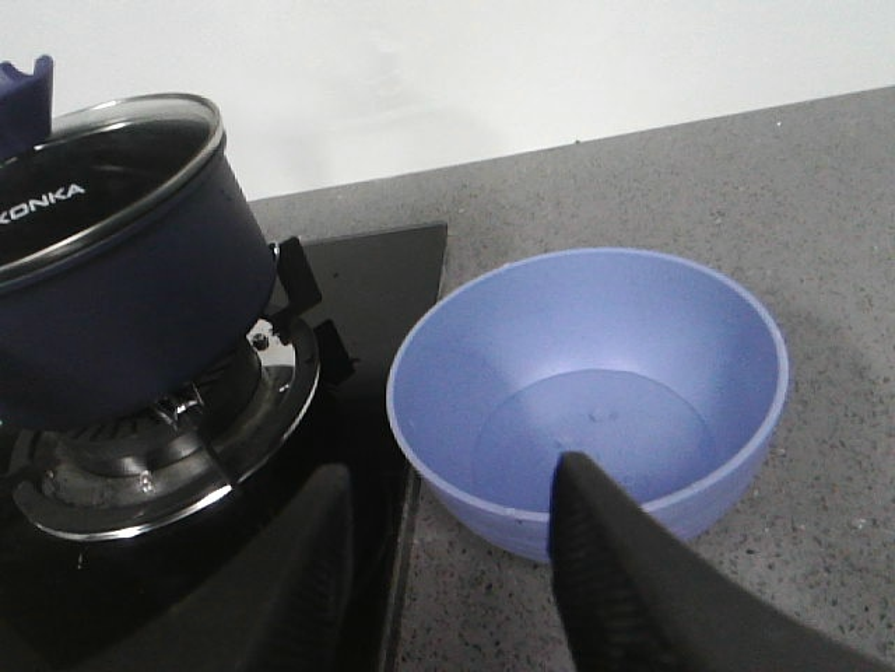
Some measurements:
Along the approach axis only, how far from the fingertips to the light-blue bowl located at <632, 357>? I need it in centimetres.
19.8 centimetres
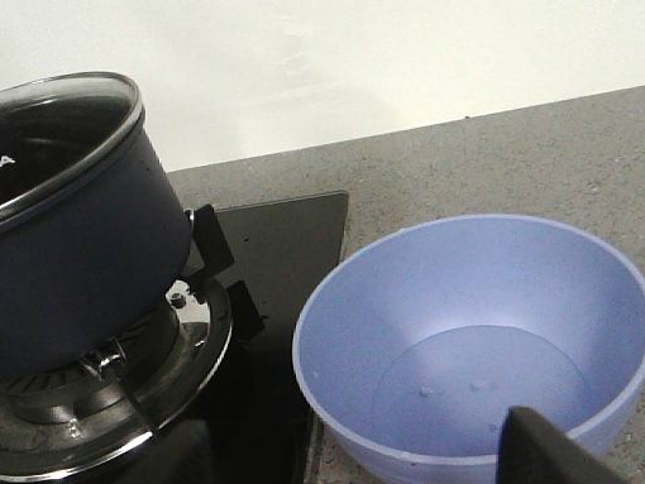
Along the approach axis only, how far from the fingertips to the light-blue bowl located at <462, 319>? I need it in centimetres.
20.6 centimetres
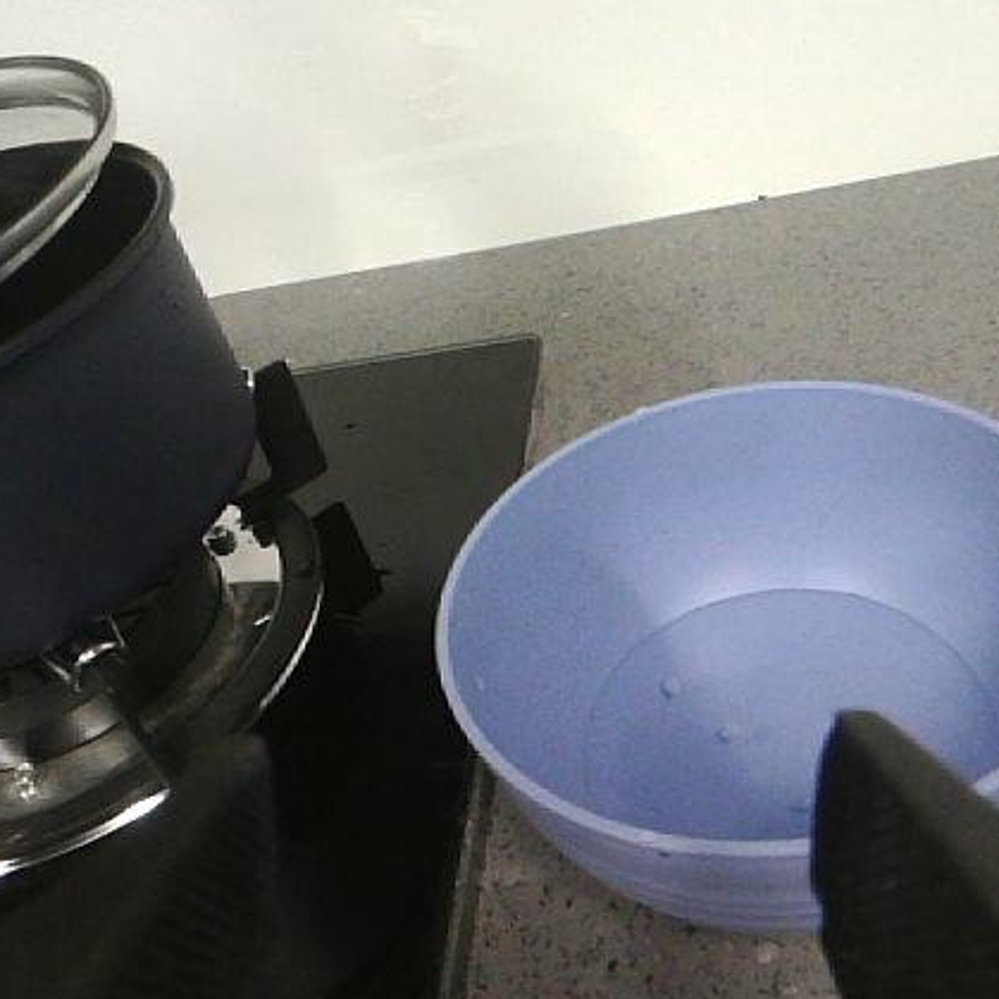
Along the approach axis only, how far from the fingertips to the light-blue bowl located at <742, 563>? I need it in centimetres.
20.5 centimetres
